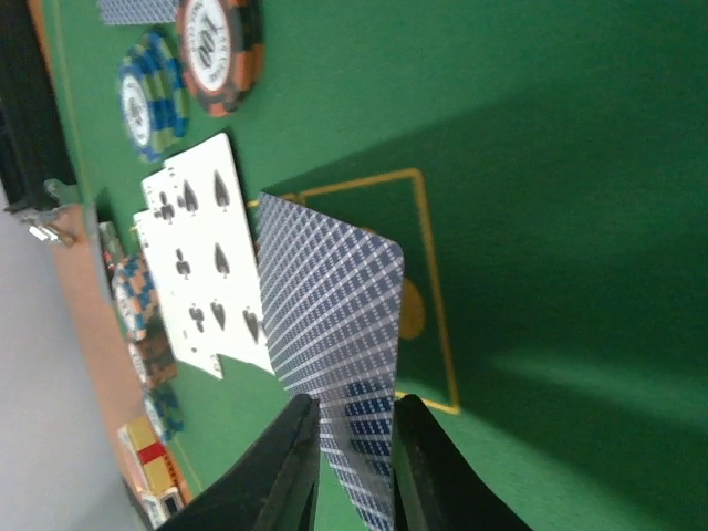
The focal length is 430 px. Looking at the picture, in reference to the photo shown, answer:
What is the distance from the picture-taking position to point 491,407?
8.9 cm

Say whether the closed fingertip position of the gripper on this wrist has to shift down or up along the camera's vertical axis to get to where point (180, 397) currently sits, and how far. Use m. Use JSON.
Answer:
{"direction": "down", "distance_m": 0.051}

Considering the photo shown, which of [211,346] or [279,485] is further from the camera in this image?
[211,346]

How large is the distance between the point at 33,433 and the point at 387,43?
83.8 centimetres

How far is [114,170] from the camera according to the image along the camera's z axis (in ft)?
0.816

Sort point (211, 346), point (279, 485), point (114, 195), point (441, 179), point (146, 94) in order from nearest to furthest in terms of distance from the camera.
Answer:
point (279, 485) → point (441, 179) → point (146, 94) → point (211, 346) → point (114, 195)

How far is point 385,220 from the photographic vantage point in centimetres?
9.7

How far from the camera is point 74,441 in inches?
27.98

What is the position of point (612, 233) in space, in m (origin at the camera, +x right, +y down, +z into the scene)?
(0.038, -0.005, 0.063)

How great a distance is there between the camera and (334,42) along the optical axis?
94mm

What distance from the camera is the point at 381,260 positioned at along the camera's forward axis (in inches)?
3.35

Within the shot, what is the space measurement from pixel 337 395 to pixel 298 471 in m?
0.037

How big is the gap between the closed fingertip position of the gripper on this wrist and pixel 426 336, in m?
0.023

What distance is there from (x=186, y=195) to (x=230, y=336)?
0.060 m

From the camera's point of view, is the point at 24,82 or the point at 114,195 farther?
the point at 24,82

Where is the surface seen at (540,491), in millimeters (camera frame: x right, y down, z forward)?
(37, 45, 86)

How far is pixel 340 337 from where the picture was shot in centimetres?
10.1

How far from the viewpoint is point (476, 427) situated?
94mm

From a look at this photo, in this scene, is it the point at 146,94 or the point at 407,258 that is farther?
the point at 146,94

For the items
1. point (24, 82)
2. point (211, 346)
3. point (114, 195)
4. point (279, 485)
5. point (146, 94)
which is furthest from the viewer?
point (24, 82)

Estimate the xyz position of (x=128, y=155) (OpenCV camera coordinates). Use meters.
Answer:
(-0.115, -0.056, 0.220)

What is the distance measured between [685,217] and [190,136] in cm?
15.2

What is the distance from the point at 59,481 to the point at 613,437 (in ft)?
2.893

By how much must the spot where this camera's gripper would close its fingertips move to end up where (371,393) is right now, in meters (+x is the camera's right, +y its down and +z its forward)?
(0.002, -0.007, -0.006)

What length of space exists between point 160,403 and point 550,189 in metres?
0.286

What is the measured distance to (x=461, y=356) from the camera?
0.091 m

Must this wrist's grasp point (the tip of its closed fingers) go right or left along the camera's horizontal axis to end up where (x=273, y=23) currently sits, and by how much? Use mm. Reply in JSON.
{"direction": "left", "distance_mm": 21}
